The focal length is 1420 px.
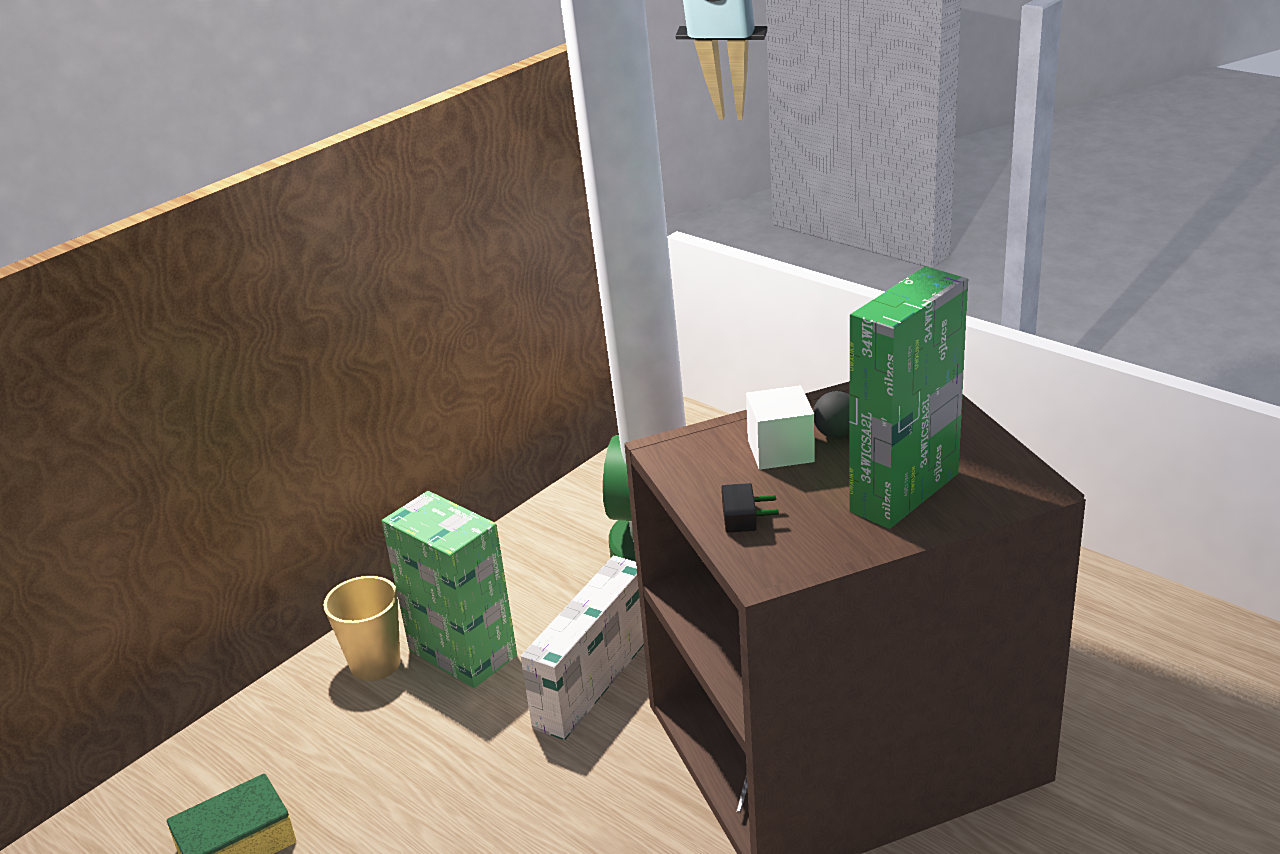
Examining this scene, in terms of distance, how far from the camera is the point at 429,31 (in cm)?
383.2

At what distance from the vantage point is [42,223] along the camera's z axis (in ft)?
11.843

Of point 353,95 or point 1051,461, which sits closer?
point 1051,461

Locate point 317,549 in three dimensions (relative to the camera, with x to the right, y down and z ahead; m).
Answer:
(-0.355, 0.135, 1.567)

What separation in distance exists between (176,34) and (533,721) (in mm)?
2735

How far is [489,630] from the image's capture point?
4.634 feet

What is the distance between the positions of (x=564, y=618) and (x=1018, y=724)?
16.82 inches

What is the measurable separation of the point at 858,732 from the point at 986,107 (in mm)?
4030

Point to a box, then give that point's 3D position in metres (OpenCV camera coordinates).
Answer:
(906, 394), at (0.195, -0.024, 1.040)

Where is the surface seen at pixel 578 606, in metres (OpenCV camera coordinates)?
(-0.059, 0.173, 1.373)

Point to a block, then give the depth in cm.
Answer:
(780, 427), 115.3 cm

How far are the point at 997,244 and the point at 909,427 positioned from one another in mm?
3186

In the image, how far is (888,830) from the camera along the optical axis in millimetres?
1209

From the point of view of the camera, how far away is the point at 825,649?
3.525ft

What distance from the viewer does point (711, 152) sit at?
4402 mm

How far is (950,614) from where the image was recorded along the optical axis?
110.7cm

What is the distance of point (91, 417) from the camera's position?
1.306 meters

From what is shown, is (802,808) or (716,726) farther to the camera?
(716,726)

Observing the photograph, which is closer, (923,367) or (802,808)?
(923,367)
